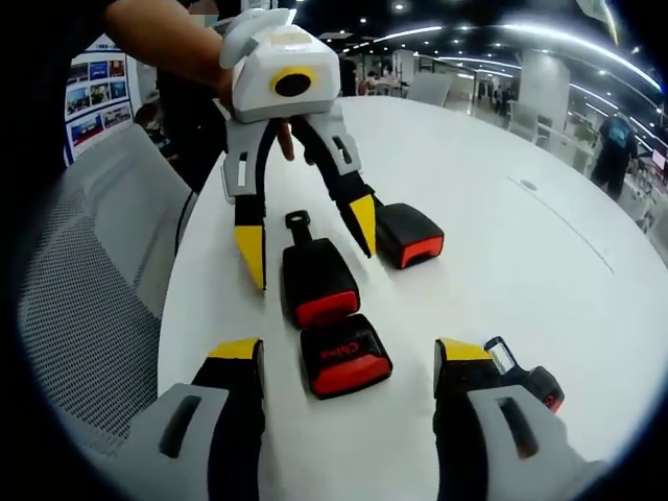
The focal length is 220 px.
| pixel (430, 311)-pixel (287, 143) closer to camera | Pixel (430, 311). |
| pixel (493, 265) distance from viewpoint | 205 millimeters. |
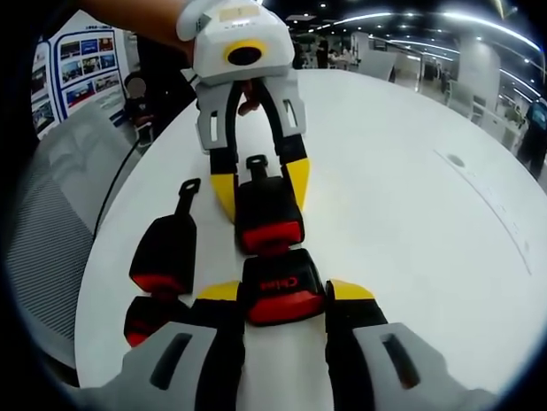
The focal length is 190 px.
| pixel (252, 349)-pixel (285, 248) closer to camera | Pixel (252, 349). |
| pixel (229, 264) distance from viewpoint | 152 millimeters. |
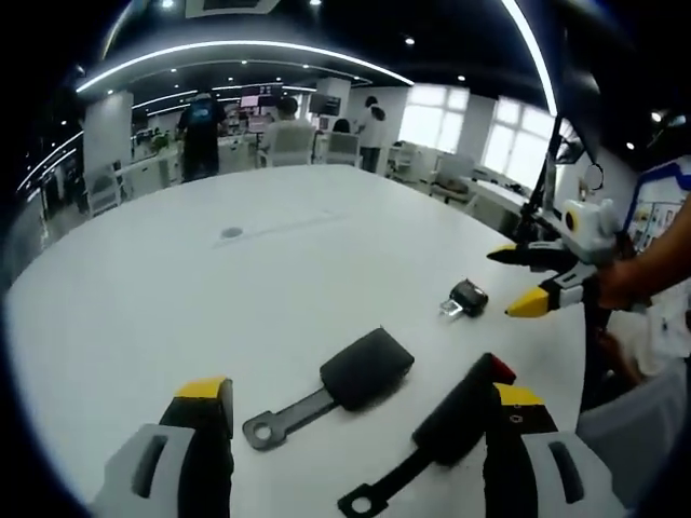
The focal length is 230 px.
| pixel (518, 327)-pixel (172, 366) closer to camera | Pixel (172, 366). |
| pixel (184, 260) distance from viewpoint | 282 millimeters. |
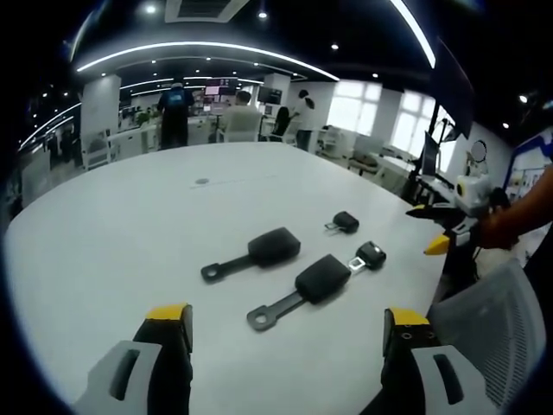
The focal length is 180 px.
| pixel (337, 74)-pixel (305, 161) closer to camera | Pixel (305, 161). |
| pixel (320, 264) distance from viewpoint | 257 millimeters. |
